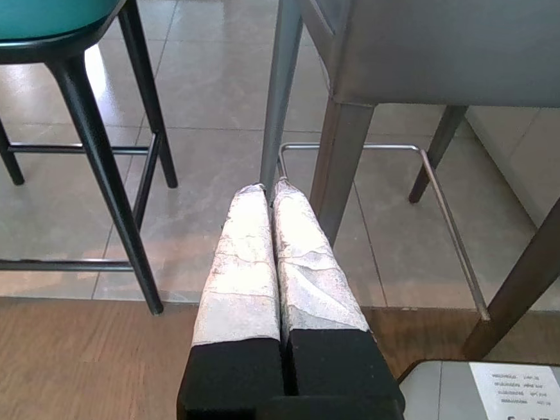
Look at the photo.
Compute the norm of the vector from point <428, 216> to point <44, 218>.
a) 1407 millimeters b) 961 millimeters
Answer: b) 961 millimeters
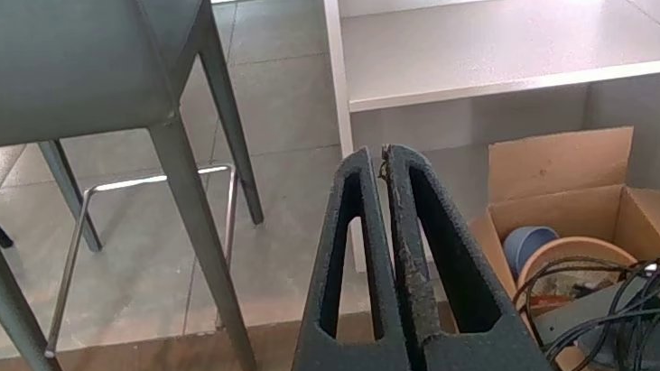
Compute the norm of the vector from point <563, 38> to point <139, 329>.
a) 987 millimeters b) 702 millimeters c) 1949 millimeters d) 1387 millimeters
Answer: a) 987 millimeters
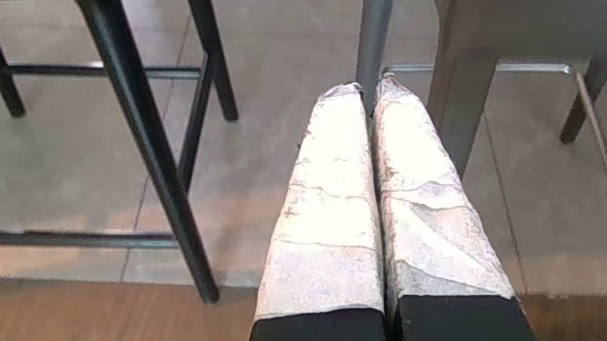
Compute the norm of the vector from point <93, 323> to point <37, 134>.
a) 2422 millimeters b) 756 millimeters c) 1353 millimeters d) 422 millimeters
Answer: d) 422 millimeters
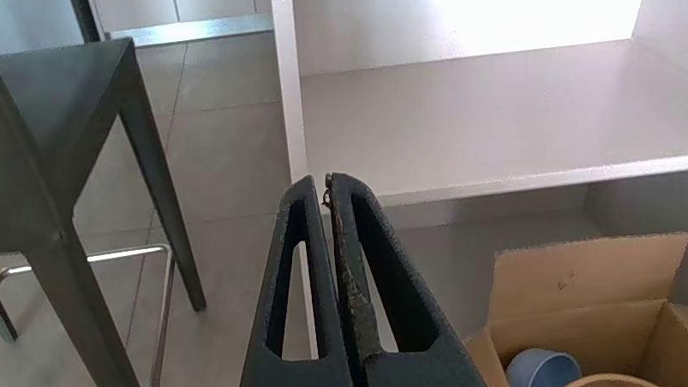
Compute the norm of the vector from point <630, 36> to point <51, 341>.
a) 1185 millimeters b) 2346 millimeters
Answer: a) 1185 millimeters
